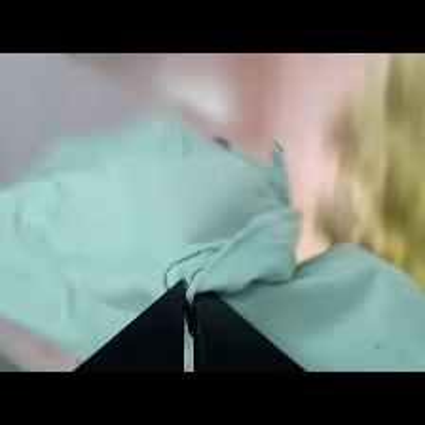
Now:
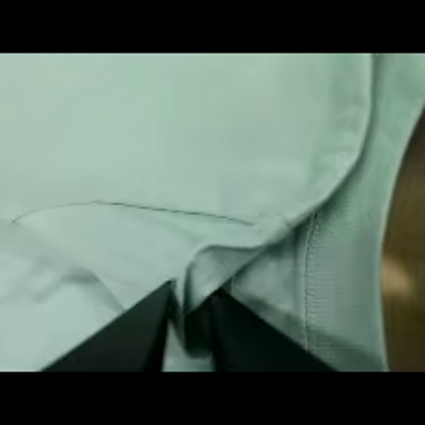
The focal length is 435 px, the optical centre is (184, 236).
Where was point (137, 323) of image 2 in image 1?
on the gripper
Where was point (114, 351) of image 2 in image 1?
on the gripper
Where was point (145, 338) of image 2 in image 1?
on the gripper
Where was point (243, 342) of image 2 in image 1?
on the gripper
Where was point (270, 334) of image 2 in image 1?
on the gripper
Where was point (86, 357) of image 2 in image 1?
on the gripper
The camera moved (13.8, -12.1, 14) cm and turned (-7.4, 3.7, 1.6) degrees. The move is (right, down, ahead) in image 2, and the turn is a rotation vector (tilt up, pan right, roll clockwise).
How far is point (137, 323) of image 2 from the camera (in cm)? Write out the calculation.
Same point in image 1: it moves with the camera, so can't triangulate
Depth ≈ 14.9 cm
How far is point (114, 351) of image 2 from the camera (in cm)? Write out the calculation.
Same point in image 1: it moves with the camera, so can't triangulate
Depth ≈ 13.0 cm
